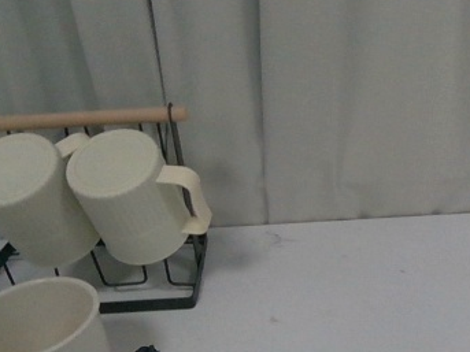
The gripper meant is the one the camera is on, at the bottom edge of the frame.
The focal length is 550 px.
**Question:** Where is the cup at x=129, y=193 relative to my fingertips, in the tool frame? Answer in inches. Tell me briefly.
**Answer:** You'd move 5.9 inches left, 4.6 inches down and 11.7 inches forward.

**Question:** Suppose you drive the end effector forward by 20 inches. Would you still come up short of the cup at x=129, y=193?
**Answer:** no

